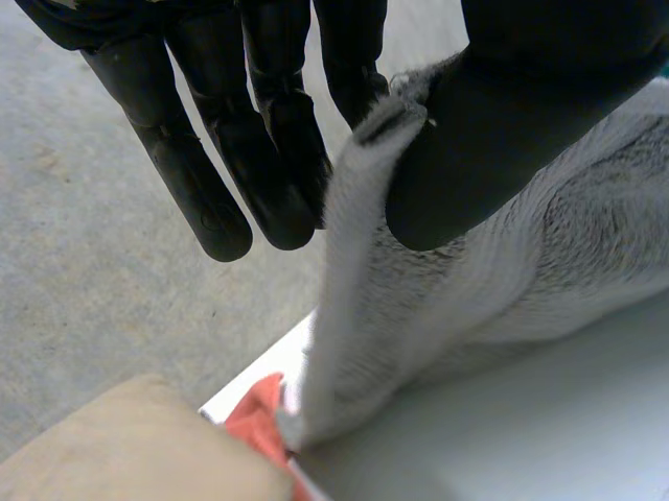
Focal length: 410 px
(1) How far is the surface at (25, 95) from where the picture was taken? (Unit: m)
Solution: 0.541
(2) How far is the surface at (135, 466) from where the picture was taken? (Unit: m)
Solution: 0.244
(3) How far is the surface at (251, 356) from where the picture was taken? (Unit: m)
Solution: 0.661
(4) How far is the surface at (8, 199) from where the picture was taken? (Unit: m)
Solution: 0.535
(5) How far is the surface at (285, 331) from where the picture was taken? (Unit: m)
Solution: 0.681
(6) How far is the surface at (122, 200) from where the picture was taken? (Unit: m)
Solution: 0.586
